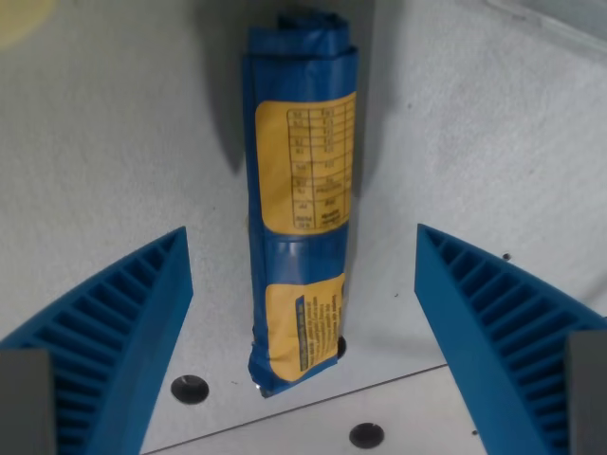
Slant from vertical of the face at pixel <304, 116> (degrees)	81
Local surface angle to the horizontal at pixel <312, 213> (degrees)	2
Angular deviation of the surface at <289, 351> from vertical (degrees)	89
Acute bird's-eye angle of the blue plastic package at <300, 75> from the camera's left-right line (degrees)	89
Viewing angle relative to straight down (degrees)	28
